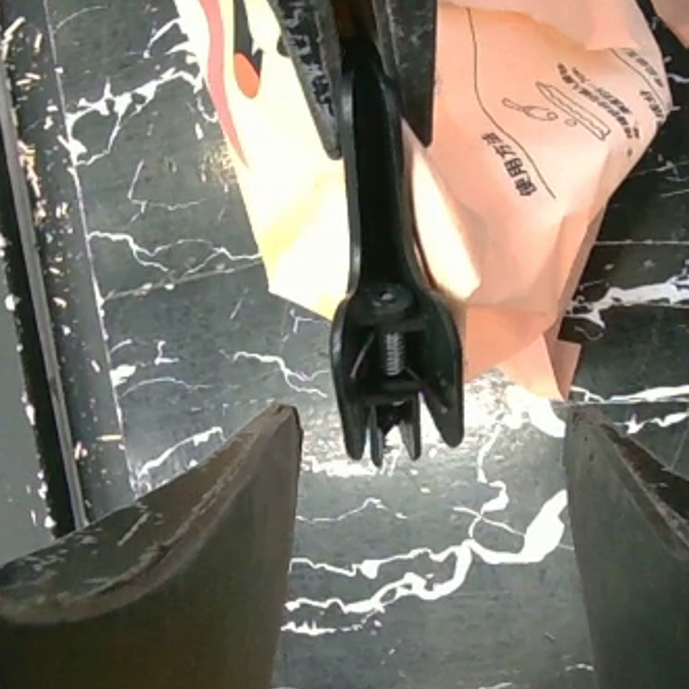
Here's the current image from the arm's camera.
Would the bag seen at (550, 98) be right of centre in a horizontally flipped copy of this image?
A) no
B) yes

A

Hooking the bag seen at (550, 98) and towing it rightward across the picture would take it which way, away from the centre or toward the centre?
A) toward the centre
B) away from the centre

B

